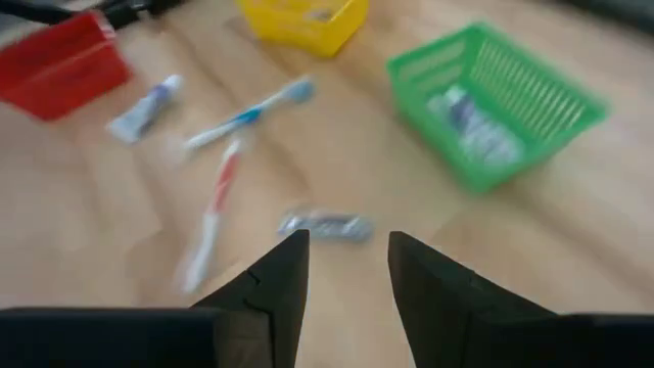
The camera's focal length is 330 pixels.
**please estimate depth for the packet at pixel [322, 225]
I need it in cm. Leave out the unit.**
29.7

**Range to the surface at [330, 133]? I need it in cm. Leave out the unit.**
35.6

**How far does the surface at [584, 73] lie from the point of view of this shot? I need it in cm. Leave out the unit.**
34.7

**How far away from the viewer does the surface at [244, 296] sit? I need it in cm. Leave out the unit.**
6.3

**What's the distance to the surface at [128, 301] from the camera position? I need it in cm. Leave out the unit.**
28.7

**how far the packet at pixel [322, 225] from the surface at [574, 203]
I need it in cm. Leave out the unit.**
21.1

